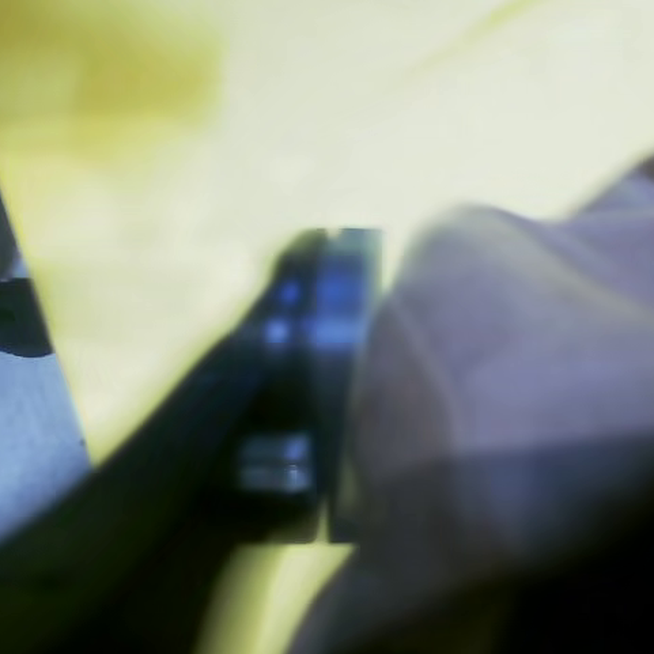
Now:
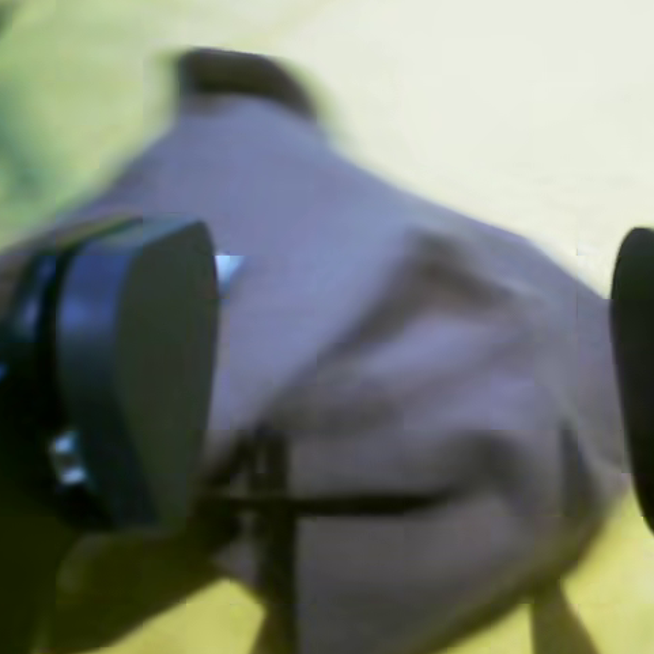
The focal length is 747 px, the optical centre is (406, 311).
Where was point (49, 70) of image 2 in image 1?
out of view
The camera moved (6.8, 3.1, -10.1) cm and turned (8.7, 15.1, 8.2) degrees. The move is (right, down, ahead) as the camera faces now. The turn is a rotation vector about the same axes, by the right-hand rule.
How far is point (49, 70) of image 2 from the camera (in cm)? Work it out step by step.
Same point in image 1: out of view, so can't triangulate
Depth ~ 34.6 cm
